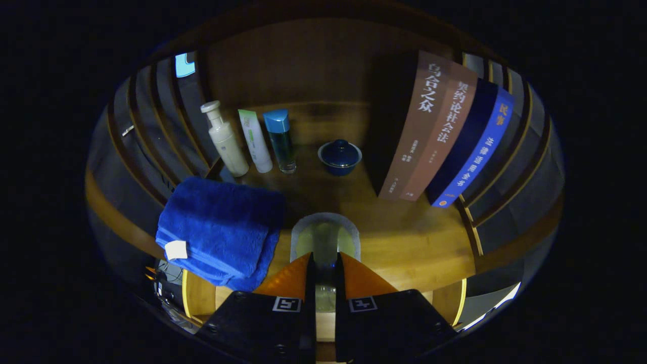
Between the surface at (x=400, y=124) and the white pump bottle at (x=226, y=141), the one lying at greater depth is the white pump bottle at (x=226, y=141).
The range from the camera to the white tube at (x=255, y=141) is 25.0cm.
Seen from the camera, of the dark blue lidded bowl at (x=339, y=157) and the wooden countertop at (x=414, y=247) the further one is the dark blue lidded bowl.
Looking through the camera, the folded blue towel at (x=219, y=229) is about 16.8cm away.
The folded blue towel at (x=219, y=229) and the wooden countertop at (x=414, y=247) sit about 27.3cm from each other.
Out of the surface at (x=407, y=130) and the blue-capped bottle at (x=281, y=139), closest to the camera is the surface at (x=407, y=130).
